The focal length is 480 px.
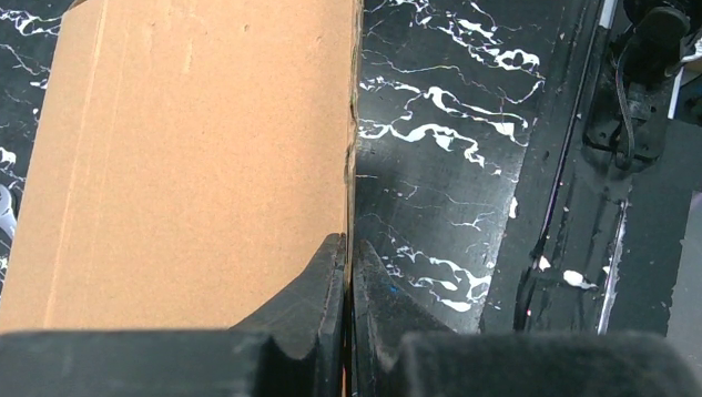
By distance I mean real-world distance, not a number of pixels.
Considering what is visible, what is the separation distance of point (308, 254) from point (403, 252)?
0.979ft

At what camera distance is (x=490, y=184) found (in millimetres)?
460

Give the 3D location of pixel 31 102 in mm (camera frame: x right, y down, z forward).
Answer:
(-348, -105, 519)

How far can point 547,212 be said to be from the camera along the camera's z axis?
17.85 inches

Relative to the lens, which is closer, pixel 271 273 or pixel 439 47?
pixel 271 273

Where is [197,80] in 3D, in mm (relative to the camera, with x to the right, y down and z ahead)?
(-71, -55, 223)

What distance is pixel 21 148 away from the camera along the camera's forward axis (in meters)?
0.51

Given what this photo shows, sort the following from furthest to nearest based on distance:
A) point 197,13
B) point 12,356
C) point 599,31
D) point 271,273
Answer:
point 599,31 > point 197,13 > point 271,273 > point 12,356

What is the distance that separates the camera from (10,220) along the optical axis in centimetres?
48.4

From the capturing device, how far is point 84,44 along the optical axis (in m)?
0.29

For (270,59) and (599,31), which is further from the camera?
(599,31)

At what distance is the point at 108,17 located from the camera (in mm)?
284

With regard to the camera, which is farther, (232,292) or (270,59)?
(270,59)

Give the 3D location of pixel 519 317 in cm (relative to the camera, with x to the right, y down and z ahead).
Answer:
(15.4, 10.8, 43.5)

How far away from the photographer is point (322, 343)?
2.82 inches

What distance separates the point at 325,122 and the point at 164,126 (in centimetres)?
9.6

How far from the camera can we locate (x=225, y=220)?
190 mm

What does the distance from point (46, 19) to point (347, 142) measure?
1.796 ft

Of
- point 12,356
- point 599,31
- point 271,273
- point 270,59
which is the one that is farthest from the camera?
point 599,31

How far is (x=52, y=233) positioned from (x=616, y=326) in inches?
17.23

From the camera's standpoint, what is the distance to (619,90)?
1.500 feet

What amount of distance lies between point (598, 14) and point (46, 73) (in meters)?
0.60

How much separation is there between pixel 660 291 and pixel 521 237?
12.8 centimetres
